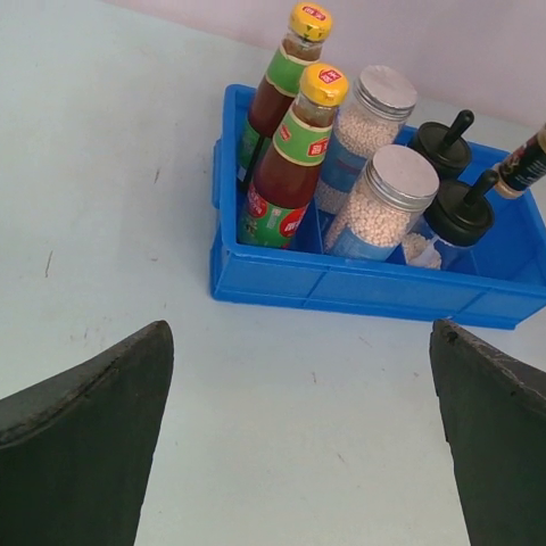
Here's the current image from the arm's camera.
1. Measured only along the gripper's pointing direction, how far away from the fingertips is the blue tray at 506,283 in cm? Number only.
19.9
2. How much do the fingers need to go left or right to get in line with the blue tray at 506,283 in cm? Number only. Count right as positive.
+18.8
